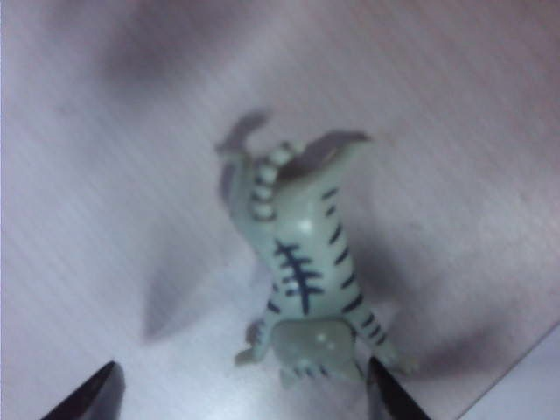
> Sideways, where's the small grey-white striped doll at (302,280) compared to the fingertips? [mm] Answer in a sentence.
To line the gripper up with the small grey-white striped doll at (302,280), it needs to move 13 mm right.
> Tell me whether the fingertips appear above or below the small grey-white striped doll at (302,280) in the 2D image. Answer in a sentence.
In the 2D image, the fingertips are below the small grey-white striped doll at (302,280).
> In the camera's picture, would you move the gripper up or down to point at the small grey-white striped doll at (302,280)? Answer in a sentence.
To be aimed dead at the small grey-white striped doll at (302,280), I should move in my camera view up.
